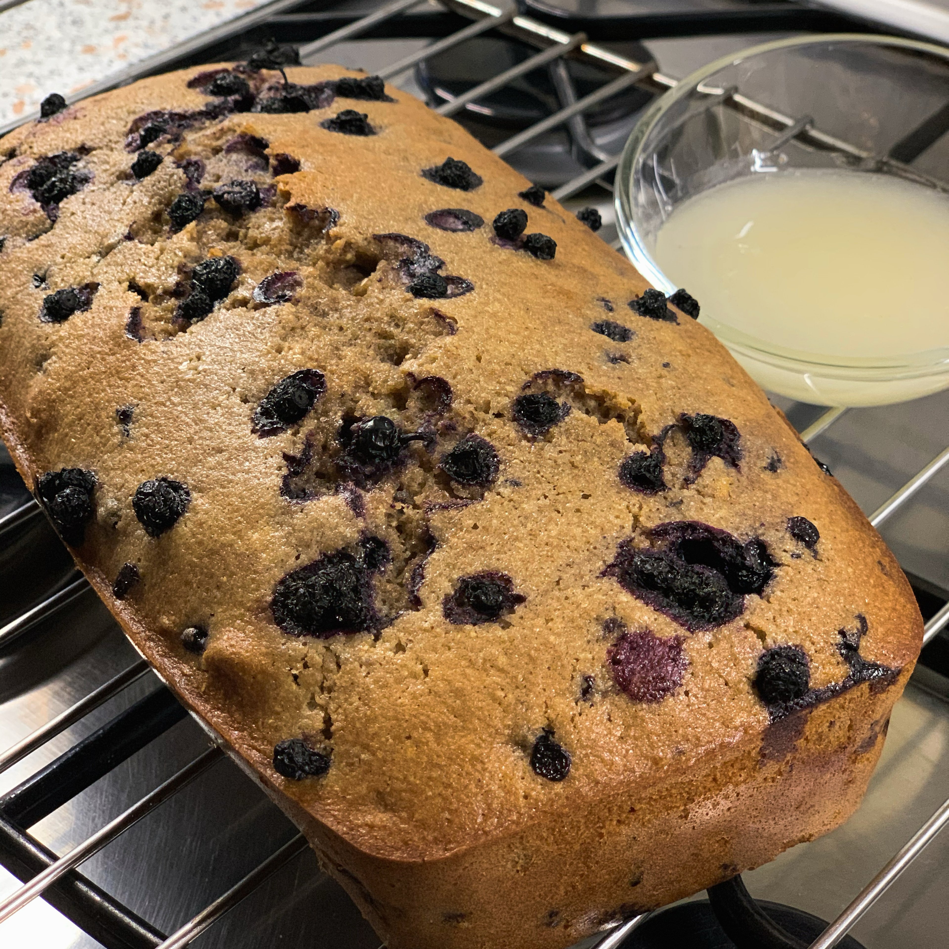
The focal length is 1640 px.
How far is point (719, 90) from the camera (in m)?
0.514
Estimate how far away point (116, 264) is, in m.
0.397
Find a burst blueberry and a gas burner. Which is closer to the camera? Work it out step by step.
Burst blueberry: pixel (160, 504), depth ≈ 35.2 cm
Gas burner: pixel (535, 104), depth ≈ 58.1 cm
Comparison: 35.2 < 58.1
Closer to the camera: burst blueberry
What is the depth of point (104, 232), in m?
0.404
